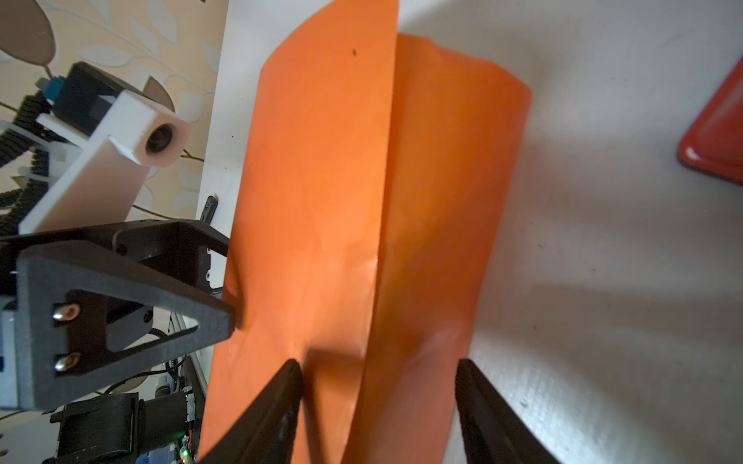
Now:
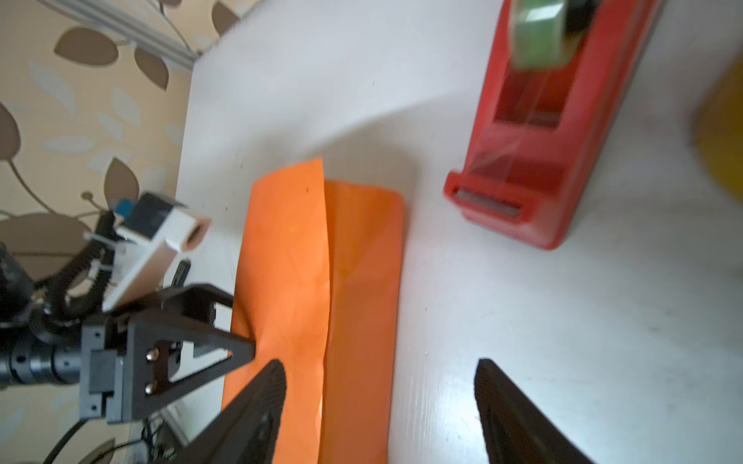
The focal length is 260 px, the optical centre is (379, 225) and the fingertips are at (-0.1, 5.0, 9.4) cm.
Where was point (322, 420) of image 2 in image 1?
out of view
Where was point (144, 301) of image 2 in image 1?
[90, 231]
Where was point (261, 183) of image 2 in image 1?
[277, 53]
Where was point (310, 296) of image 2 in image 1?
[335, 279]
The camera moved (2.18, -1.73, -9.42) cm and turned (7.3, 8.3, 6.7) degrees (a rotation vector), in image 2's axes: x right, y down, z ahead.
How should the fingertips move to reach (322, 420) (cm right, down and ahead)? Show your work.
Match in image 1: out of view, so can't triangulate
Estimated depth ≈ 14.9 cm
Right of the camera ≈ -3.3 cm
Down from the camera ≈ 10.5 cm
From the fingertips = (right, down, depth) - fingertips = (-3.3, 10.5, 14.9) - (-0.1, 5.0, 9.4) = (-3.2, 5.5, 5.5) cm
Between the fingers? no
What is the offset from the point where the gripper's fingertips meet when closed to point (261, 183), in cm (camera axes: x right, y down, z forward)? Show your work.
Match in image 1: (277, 53)
Lens distortion: small
Without the rotation = (277, 53) rotated by (-7.3, -8.3, -6.7) degrees = (222, 102)
Disparity in y = 102 - 183 = -81 px
Pixels from centre = 102 - 225 = -123 px
Depth = (focal length * move down - pixels from centre * move ahead) / disparity = (260 * (-1.73) - (-123) * (-9.42)) / (-81) = (-449.8 - 1158.66) / (-81) = -1608.46 / (-81) = 19.9 cm
Right of the camera = (x - centre x) * depth / focal length = (261 - 379) * 19.9 / 260 = -9.0 cm
Down from the camera = (y - centre y) * depth / focal length = (183 - 225) * 19.9 / 260 = -3.2 cm
From the fingertips = (right, down, depth) - fingertips = (-9.0, -3.2, 19.9) - (-0.1, 5.0, 9.4) = (-8.9, -8.2, 10.5) cm
Between the fingers? no
